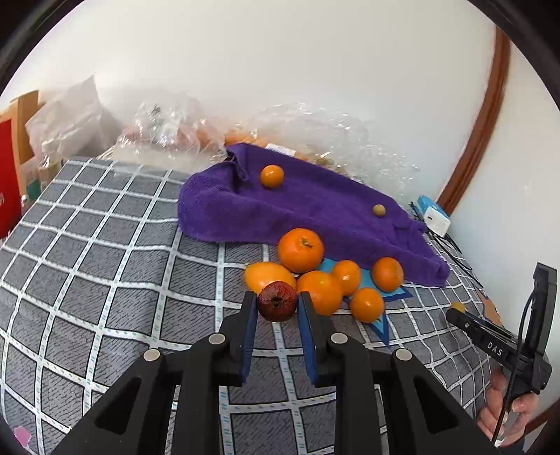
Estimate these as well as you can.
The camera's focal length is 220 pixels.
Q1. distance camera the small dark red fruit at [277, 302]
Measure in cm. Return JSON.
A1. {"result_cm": 11}

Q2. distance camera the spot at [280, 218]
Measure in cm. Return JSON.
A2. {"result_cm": 20}

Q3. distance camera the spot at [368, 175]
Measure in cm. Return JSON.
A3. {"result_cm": 44}

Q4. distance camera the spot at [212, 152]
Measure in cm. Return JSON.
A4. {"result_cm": 29}

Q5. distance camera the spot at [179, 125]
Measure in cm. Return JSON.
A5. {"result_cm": 28}

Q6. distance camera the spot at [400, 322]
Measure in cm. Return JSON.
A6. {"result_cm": 19}

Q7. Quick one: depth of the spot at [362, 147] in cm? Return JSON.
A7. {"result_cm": 45}

